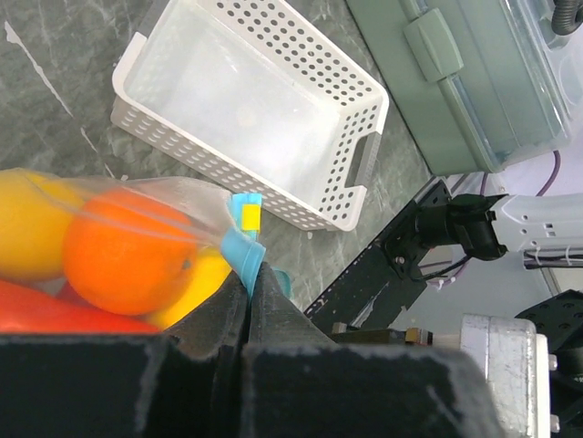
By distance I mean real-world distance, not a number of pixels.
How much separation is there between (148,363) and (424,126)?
67.7cm

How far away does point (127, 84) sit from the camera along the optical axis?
0.409 meters

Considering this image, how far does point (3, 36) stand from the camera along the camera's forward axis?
0.349 m

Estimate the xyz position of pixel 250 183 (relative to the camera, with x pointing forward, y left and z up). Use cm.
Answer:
(42.2, 4.5, 3.8)

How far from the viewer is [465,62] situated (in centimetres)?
55.6

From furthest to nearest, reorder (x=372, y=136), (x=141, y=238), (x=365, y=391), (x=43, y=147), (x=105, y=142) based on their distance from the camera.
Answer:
1. (x=372, y=136)
2. (x=105, y=142)
3. (x=43, y=147)
4. (x=141, y=238)
5. (x=365, y=391)

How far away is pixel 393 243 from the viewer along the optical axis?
1.998 ft

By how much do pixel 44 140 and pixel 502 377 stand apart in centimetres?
40.0

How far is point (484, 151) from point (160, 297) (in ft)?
1.792

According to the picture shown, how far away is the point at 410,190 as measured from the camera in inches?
26.16

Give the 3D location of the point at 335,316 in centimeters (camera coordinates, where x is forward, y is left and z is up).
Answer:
(53.6, -5.9, -13.2)

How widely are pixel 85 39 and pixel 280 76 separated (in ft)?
0.786

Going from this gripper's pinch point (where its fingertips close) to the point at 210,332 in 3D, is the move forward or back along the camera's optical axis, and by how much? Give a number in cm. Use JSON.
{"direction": "back", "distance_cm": 6.9}

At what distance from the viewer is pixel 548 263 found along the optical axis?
83.2cm

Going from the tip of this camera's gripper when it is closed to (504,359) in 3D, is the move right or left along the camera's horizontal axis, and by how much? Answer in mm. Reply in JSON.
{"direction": "right", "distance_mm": 84}

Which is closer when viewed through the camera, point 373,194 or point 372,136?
point 372,136

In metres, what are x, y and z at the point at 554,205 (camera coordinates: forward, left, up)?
(0.461, -0.300, 0.015)

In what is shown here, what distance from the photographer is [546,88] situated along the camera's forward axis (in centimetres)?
53.0

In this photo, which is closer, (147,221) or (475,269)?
(147,221)

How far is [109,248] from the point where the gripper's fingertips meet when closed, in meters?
0.103

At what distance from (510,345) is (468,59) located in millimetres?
523

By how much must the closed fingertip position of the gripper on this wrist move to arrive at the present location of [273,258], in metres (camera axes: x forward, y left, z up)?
(0.343, 0.009, -0.031)

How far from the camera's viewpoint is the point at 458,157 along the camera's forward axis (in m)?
0.639

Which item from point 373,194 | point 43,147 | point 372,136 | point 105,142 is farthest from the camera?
point 373,194

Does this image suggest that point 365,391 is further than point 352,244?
No

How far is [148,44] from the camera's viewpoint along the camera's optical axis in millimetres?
429

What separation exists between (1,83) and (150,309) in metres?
0.284
